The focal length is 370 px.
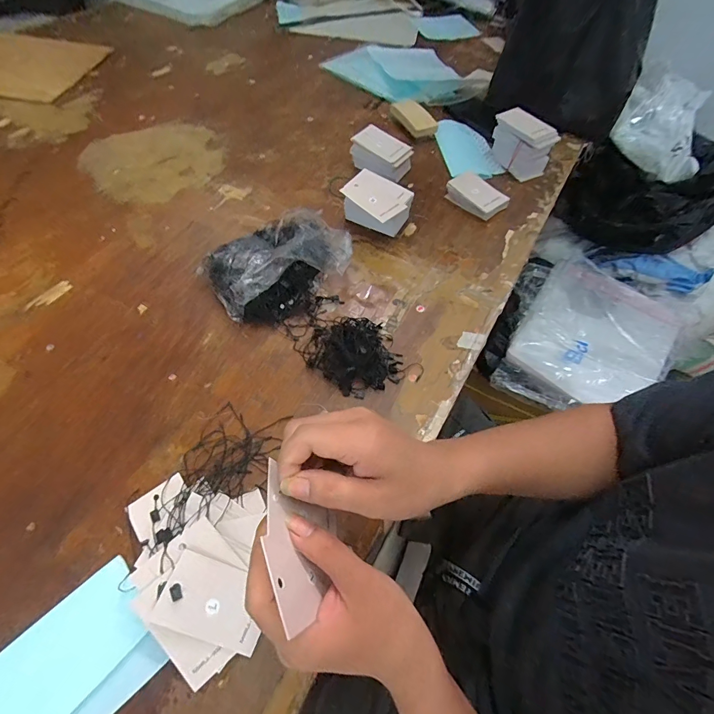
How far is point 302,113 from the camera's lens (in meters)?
0.695

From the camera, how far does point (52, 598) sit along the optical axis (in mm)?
300

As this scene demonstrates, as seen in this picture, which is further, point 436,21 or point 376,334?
point 436,21

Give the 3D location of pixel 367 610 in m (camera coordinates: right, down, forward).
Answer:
(0.007, 0.153, 0.222)

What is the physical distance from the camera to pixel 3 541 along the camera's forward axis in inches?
12.47

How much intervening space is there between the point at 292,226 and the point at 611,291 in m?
0.897

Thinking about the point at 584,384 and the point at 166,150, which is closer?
the point at 166,150

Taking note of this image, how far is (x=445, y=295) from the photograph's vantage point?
1.556ft

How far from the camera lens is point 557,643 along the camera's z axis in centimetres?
29.1

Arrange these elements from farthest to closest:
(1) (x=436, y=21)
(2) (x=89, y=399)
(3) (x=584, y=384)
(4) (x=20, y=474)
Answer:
(1) (x=436, y=21)
(3) (x=584, y=384)
(2) (x=89, y=399)
(4) (x=20, y=474)

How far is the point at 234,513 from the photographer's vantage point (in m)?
0.313

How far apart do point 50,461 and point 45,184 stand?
44.8 cm

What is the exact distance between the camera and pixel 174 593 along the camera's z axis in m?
0.273

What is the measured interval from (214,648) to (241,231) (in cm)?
46.9

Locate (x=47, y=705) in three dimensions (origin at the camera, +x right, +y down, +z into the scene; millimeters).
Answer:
(-220, 247, 262)

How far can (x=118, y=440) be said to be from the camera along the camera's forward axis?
1.213 ft

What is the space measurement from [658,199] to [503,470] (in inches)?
41.13

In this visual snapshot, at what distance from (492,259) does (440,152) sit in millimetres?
258

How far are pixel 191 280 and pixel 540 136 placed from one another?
541mm

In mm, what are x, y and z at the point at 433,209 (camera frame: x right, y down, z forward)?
(117, -225, 562)

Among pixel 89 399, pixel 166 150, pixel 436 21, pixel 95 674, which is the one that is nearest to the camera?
pixel 95 674

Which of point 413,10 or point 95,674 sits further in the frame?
point 413,10

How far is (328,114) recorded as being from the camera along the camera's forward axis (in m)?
0.700
